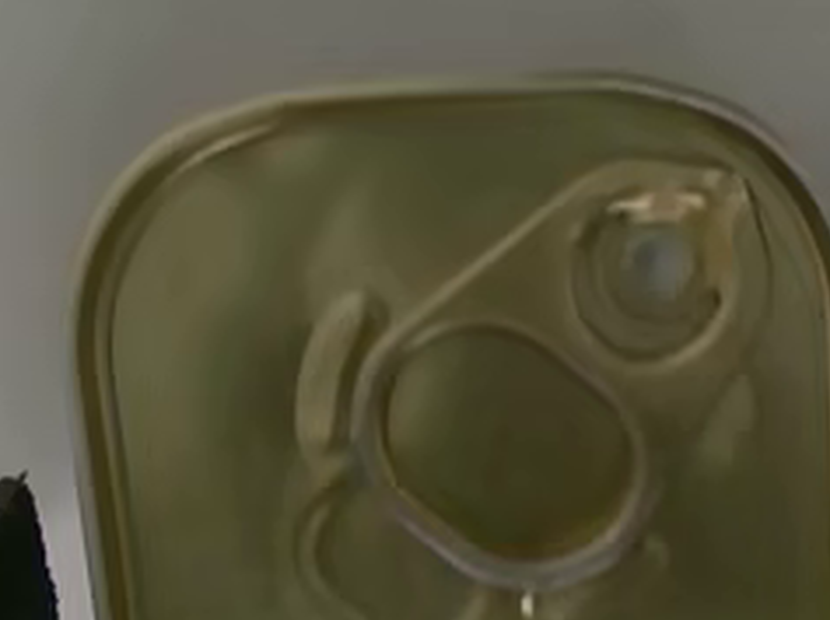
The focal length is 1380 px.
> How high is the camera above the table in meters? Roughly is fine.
0.15m
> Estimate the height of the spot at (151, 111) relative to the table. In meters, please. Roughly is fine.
0.00m
